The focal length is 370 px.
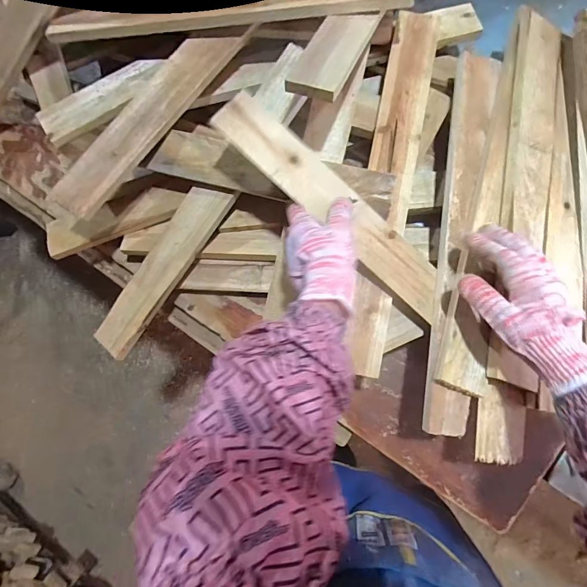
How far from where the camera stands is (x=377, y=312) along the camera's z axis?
17.87 inches

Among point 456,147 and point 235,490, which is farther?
point 456,147

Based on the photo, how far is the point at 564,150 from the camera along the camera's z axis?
473 millimetres

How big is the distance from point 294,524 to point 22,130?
2.621 feet

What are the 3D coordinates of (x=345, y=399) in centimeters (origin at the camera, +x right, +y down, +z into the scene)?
(5.0, 10.2, 35.8)

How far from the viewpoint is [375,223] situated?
1.457ft

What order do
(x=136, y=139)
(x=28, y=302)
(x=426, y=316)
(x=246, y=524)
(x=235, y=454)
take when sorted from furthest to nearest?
(x=28, y=302)
(x=136, y=139)
(x=426, y=316)
(x=235, y=454)
(x=246, y=524)

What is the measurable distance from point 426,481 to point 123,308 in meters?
0.500

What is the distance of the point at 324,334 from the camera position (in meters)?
0.337

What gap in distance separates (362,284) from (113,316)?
370mm

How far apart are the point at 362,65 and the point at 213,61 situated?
0.667 feet

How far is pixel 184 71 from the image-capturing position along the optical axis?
0.504m

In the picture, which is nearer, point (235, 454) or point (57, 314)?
point (235, 454)

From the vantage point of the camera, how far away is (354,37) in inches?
17.37

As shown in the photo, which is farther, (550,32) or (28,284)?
(28,284)

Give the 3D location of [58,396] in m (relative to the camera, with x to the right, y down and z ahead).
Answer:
(-0.853, 0.374, 1.343)

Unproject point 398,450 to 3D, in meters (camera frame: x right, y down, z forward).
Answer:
(0.147, 0.219, 0.516)

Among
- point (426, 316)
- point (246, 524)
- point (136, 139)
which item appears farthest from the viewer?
point (136, 139)

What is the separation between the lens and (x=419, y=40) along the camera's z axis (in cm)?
50.9

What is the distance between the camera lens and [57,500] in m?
1.252

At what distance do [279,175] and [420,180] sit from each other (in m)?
0.220

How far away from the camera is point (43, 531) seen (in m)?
1.146

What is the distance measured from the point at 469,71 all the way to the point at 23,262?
5.414 ft
